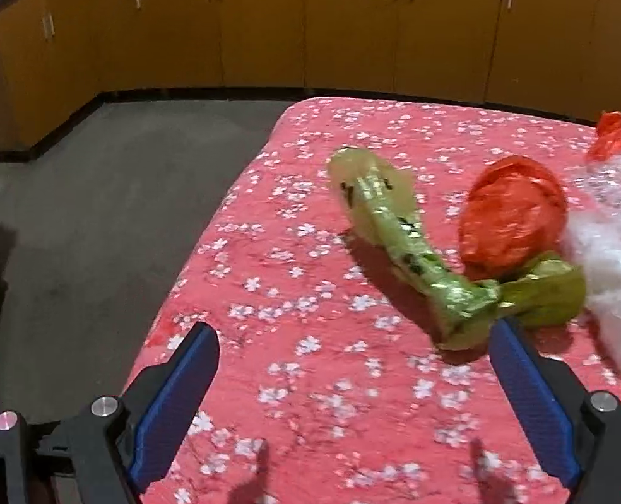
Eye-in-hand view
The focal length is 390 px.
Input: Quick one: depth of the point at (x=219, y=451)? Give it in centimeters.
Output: The point at (x=219, y=451) sits about 16 centimeters away.
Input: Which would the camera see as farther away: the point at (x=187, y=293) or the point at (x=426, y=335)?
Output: The farther one is the point at (x=187, y=293).
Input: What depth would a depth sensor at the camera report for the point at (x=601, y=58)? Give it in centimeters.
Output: About 111 centimeters from the camera.
